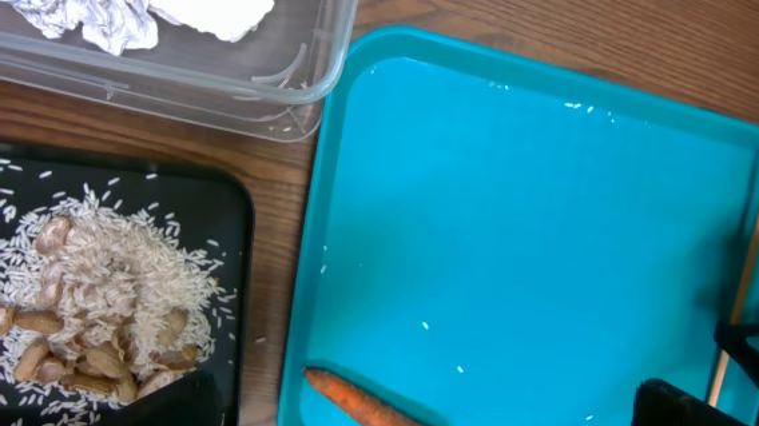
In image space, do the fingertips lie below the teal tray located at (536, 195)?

Yes.

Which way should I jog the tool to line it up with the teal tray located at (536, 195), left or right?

Right.

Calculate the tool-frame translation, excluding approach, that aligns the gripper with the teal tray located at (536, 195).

Right: 0.078 metres / down: 0.037 metres.

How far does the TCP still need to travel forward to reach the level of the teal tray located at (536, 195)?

Roughly 0.230 metres.

